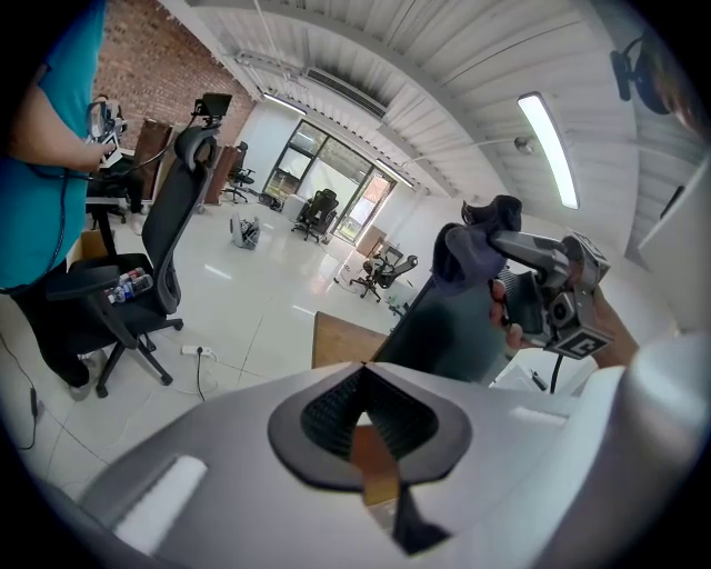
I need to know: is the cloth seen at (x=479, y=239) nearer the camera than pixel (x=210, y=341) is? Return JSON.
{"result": true}
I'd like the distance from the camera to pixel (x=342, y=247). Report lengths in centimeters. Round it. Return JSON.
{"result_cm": 445}
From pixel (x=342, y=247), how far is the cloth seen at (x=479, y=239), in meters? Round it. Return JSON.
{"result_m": 4.41}
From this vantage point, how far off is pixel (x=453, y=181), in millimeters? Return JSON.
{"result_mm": 3015}
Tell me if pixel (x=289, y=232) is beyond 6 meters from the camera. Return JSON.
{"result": false}
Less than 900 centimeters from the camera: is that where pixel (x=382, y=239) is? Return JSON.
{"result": true}
